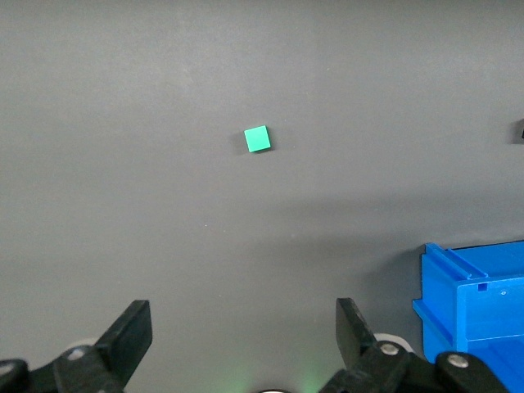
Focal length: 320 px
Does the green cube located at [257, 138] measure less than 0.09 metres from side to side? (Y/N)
Y
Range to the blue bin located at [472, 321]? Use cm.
61.6 centimetres
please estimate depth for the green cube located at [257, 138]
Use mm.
520 millimetres
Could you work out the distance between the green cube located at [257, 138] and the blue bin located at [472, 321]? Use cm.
54.6 centimetres
